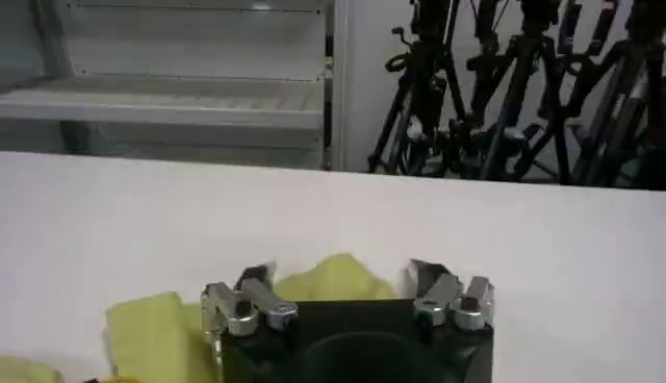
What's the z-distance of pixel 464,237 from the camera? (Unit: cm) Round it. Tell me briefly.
26cm, roughly.

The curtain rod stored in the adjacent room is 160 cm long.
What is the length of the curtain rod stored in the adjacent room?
The curtain rod is 160 cm long.

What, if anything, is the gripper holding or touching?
The gripper does not appear to be holding anything, although it cannot be seen clearly whether it is touching the yellowish-green cloth.

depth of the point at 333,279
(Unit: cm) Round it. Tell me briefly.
Maybe 21cm.

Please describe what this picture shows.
A black and silver gripper is positioned over a white table with yellowish-green cloth on it, with a pale shelving unit and a group of black tripods in the background.

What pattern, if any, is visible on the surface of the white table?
None; it is plain.

